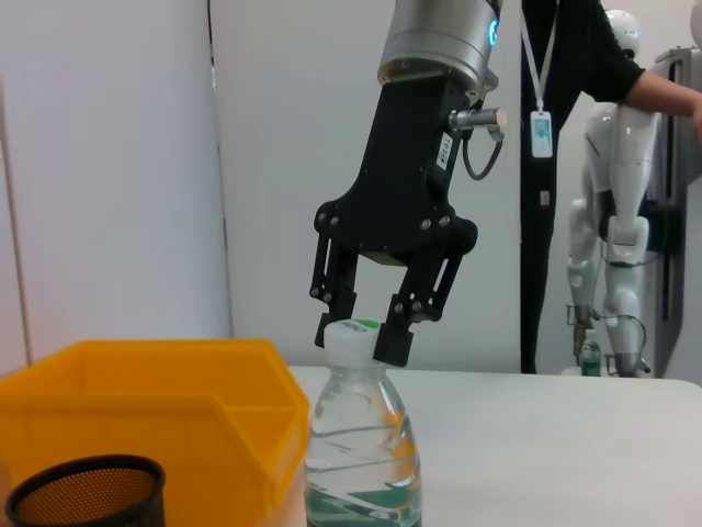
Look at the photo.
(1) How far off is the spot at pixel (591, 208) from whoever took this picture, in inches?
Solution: around 86.4 inches
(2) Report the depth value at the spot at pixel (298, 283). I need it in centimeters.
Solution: around 92.5 centimeters
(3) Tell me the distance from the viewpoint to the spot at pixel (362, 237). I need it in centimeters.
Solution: around 38.6 centimeters
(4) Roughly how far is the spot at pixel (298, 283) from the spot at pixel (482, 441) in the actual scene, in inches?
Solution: around 14.6 inches
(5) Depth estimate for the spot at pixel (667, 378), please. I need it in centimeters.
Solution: around 197.1 centimeters
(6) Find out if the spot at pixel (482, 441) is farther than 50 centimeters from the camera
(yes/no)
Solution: yes
